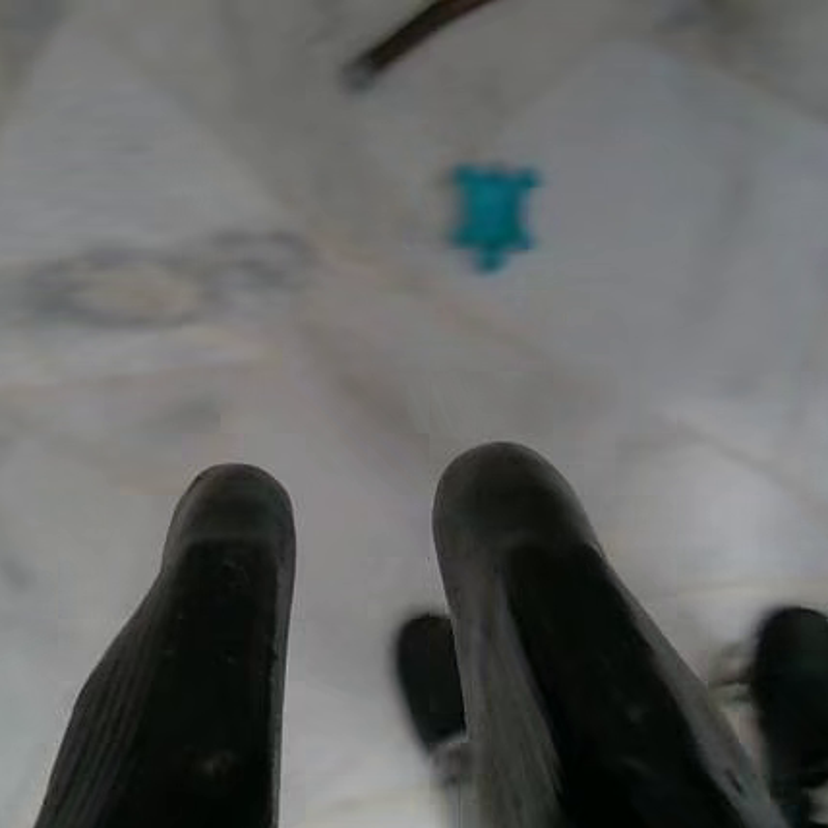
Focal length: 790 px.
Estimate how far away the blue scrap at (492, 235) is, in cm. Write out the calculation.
Physical size: about 9.1 cm
Edge pixels: (490, 272), (497, 167)
Size in pixels = sqrt((497 - 490)^2 + (272 - 167)^2) = 105 px
Depth = focal length * physical size / size in pixels = 790 * 9.1 / 105 = 68.5 cm
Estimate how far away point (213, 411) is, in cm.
66.1
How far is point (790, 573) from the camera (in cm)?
61.4
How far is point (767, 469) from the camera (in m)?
0.623
